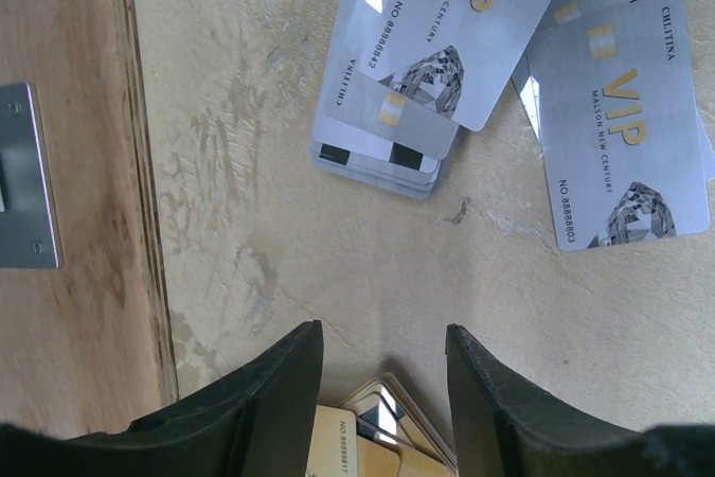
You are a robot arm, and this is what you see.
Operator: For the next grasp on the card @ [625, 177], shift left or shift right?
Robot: Right
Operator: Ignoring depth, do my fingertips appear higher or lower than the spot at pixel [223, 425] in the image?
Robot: Higher
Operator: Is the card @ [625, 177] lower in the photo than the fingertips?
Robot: No
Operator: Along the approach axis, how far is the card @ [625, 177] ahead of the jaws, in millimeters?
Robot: 56 millimeters
